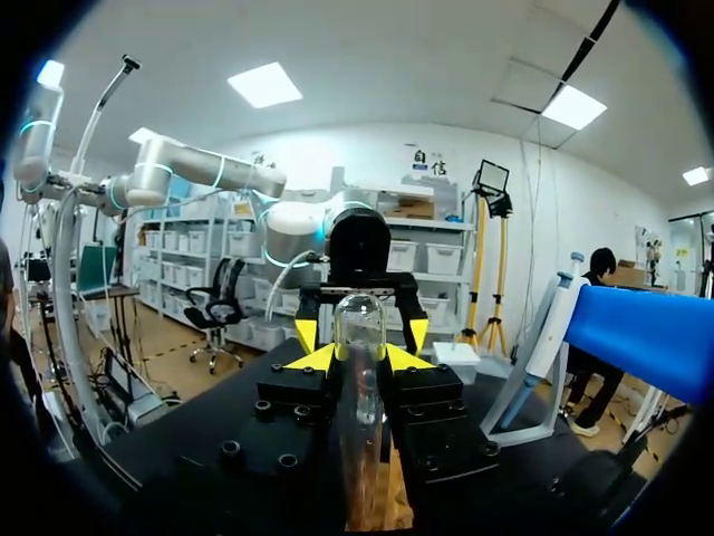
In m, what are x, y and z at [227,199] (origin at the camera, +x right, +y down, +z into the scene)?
(-1.531, -0.700, 2.301)

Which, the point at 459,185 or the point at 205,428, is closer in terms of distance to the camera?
the point at 205,428

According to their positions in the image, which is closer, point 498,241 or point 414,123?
point 498,241

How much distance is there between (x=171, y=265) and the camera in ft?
7.57

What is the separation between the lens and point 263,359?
53.4 centimetres

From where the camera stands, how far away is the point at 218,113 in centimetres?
207.0

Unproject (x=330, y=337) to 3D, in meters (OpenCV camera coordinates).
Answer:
(-0.261, 0.649, 1.907)

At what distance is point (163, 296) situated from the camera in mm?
2404

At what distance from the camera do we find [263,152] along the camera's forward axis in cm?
264.2

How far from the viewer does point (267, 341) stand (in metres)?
1.97

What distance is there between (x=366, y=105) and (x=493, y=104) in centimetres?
132.5

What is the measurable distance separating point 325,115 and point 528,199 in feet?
8.14

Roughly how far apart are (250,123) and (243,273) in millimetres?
1910

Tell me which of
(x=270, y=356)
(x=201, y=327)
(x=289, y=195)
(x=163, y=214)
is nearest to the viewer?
(x=270, y=356)

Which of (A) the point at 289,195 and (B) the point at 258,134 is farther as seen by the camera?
(B) the point at 258,134

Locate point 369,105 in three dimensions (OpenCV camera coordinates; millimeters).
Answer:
(86, -1637, 2096)

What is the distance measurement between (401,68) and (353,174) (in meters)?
1.24

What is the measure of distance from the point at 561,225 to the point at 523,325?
126.1 cm

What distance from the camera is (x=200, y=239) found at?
7.186 ft

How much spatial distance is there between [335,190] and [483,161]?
1202mm

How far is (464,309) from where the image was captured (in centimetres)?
206.3

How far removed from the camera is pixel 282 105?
209.8cm

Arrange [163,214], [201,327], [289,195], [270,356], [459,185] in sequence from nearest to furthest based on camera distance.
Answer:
1. [270,356]
2. [201,327]
3. [289,195]
4. [459,185]
5. [163,214]
